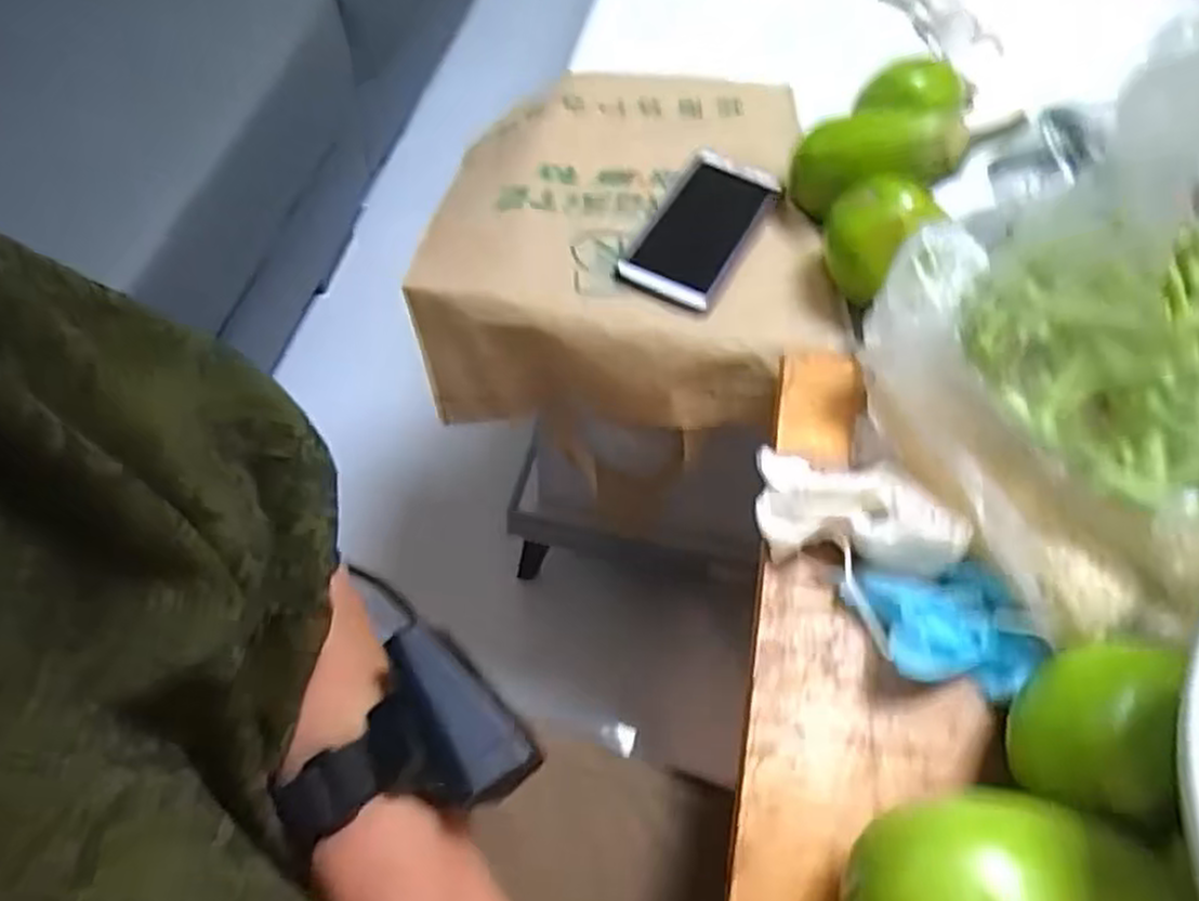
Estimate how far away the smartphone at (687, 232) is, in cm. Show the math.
Edge pixels: (734, 164), (653, 297)
Actual size across the line of sight: about 11.7 cm
Apparent size = sqrt((734 - 653)^2 + (297 - 164)^2) = 156 px
Focal length: about 840 px
Distance from the camera = focal length * actual size / apparent size = 840 * 11.7 / 156 = 63.0 cm
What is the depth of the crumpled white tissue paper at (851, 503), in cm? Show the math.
Edge pixels: (755, 506), (972, 528)
Actual size across the line of sight: about 12.0 cm
Apparent size = sqrt((972 - 755)^2 + (528 - 506)^2) = 218 px
Distance from the camera = focal length * actual size / apparent size = 840 * 12.0 / 218 = 46.2 cm
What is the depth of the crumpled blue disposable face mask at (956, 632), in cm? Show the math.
Edge pixels: (839, 579), (1047, 653)
Actual size across the line of sight: about 11.3 cm
Apparent size = sqrt((1047 - 839)^2 + (653 - 579)^2) = 221 px
Distance from the camera = focal length * actual size / apparent size = 840 * 11.3 / 221 = 43.0 cm
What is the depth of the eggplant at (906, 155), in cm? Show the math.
Edge pixels: (789, 195), (1021, 114)
Actual size across the line of sight: about 17.2 cm
Apparent size = sqrt((1021 - 789)^2 + (195 - 114)^2) = 246 px
Distance from the camera = focal length * actual size / apparent size = 840 * 17.2 / 246 = 58.7 cm
